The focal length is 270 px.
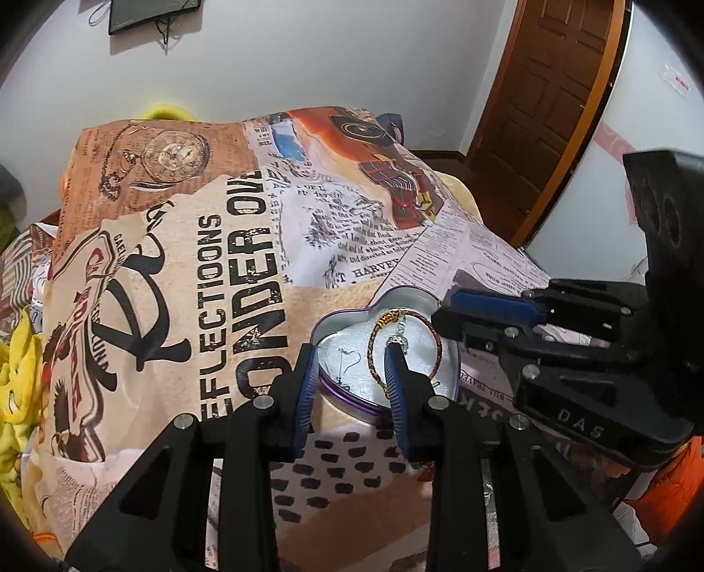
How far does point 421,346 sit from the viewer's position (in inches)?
7.06

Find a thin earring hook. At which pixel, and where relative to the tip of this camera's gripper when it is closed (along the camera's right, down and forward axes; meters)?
(347,358), offset (-0.003, 0.014, 0.042)

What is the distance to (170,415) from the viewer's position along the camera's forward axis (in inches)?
4.84

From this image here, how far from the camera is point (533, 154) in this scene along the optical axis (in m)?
1.356

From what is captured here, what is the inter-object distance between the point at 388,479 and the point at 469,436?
0.349ft

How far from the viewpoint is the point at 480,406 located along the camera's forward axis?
167 millimetres

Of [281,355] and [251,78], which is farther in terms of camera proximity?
[251,78]

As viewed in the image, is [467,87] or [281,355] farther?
[467,87]

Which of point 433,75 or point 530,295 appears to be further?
point 433,75

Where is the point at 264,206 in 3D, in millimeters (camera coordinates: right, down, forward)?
(-91, -80, 261)

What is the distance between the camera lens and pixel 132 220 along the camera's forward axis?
10.76 inches

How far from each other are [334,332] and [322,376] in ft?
0.117

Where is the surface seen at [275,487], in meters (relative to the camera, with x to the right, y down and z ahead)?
(-0.043, 0.114, 0.114)

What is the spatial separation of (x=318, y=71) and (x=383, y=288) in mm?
1321

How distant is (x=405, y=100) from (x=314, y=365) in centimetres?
174.6

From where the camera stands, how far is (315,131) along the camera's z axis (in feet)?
1.738

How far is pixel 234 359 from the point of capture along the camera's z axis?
162 millimetres

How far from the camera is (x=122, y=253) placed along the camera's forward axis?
0.810 feet
